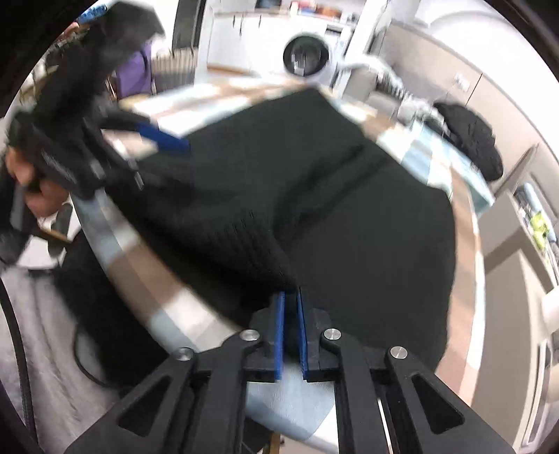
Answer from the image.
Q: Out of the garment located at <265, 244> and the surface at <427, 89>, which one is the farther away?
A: the surface at <427, 89>
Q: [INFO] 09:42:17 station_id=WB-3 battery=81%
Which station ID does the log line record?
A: The log line records the station ID WB-3.
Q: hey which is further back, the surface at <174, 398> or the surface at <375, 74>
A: the surface at <375, 74>
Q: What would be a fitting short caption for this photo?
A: Handling dark cloth on a checked surface
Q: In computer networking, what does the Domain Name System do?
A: It translates human-readable domain names into IP addresses.
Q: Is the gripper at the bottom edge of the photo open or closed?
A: The gripper is closed, or very nearly so.
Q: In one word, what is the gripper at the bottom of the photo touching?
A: Fabric
